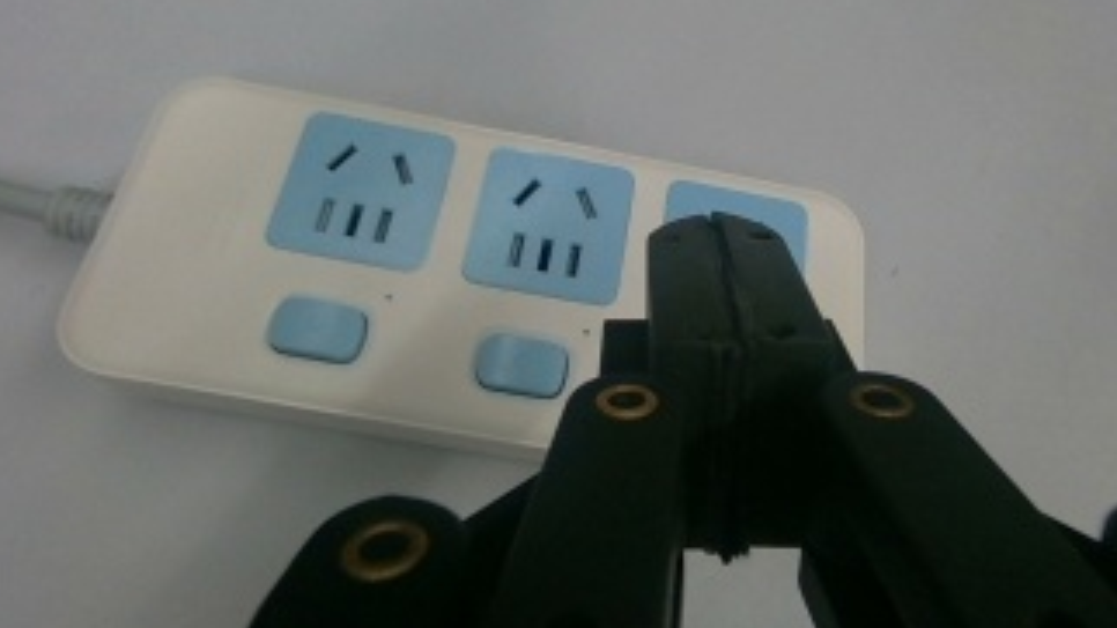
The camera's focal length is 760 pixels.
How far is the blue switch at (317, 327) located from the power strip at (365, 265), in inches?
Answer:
0.6 inches
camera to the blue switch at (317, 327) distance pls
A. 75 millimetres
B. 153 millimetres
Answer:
B
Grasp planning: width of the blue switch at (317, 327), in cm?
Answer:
1.3 centimetres
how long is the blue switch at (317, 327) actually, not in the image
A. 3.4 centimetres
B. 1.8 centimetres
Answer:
B
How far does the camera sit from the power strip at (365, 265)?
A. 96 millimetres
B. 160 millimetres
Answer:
B
